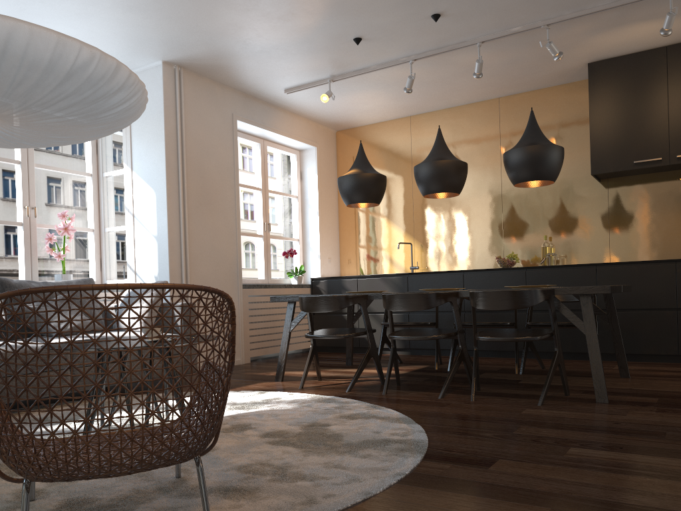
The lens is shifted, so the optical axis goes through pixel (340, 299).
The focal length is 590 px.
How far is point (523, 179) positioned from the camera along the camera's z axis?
13.3ft

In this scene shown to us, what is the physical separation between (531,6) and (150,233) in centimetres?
365

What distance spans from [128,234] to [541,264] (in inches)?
165

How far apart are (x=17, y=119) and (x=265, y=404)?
6.63 feet

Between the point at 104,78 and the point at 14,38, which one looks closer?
the point at 14,38

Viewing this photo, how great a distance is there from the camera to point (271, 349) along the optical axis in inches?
251

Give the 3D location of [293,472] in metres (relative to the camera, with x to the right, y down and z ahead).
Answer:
(-0.18, 0.65, 2.22)

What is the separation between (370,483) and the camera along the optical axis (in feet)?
6.74

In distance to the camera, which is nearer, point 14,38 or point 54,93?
point 14,38

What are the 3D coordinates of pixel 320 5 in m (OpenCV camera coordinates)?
(-0.15, -2.15, 4.30)

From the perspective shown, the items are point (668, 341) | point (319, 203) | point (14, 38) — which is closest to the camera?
point (14, 38)

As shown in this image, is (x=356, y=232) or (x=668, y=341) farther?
(x=356, y=232)

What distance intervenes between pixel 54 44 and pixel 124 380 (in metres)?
1.47

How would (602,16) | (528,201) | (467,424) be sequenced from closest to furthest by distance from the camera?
(467,424)
(602,16)
(528,201)

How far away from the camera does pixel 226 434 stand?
9.42 ft

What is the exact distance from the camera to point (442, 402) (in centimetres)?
358

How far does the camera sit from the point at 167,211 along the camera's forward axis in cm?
521

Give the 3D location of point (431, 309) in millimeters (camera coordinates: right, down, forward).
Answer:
(956, 105, 6196)

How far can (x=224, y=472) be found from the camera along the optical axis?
2.25m

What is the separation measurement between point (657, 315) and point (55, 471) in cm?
498

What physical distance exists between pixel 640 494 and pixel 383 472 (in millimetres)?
853

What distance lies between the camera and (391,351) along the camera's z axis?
414 centimetres

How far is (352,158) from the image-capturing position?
24.5 ft
